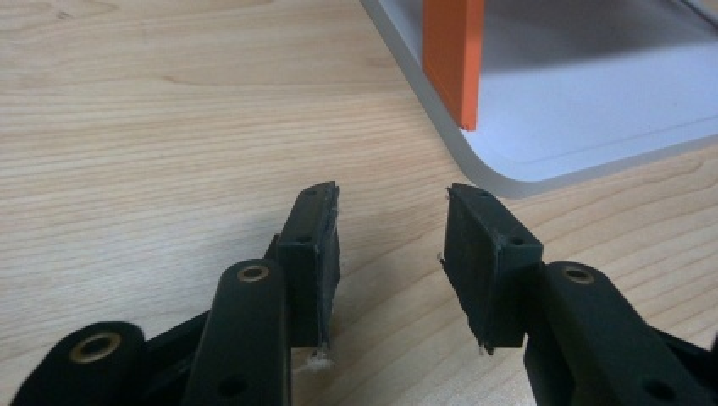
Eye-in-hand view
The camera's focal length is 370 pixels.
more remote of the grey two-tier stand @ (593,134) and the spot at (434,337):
The grey two-tier stand @ (593,134)
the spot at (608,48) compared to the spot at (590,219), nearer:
The spot at (590,219)
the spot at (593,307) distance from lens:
6 cm
